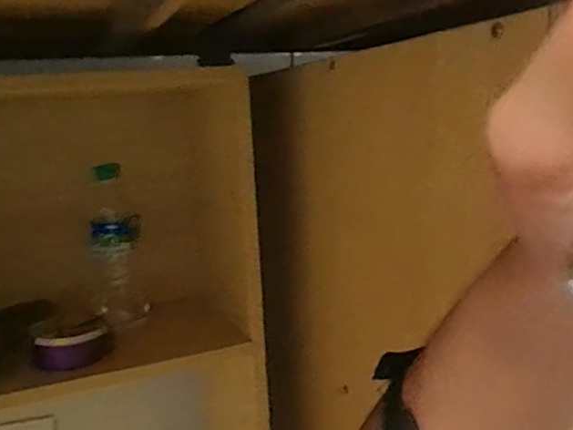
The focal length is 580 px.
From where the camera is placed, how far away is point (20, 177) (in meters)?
0.826

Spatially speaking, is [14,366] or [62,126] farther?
[62,126]

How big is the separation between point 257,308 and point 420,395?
48.7 cm

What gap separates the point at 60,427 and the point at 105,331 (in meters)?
0.369

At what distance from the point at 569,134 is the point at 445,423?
0.544 ft

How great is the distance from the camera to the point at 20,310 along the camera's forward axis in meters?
0.798

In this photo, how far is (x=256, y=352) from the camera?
727 millimetres

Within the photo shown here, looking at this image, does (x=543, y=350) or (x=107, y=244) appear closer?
(x=543, y=350)

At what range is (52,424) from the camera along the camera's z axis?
0.949 meters

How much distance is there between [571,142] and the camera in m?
0.119

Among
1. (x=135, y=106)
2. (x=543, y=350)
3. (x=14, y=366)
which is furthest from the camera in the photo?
(x=135, y=106)

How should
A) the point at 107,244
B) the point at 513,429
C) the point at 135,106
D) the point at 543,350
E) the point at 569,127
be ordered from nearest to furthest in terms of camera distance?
1. the point at 569,127
2. the point at 543,350
3. the point at 513,429
4. the point at 107,244
5. the point at 135,106

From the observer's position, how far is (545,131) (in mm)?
121

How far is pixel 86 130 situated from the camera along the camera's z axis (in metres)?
0.847

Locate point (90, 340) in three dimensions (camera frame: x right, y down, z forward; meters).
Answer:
(-0.230, 0.147, 0.680)

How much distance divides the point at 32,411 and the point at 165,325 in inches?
10.39

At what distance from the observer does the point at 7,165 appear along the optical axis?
2.666ft

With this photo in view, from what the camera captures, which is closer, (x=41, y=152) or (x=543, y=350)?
(x=543, y=350)

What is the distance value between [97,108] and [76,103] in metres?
0.030

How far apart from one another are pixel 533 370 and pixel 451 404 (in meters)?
0.055

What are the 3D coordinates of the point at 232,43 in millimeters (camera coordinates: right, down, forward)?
(-83, -263, 892)

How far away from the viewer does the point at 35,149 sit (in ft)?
2.710

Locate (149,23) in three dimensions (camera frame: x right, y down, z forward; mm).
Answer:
(-141, -197, 597)
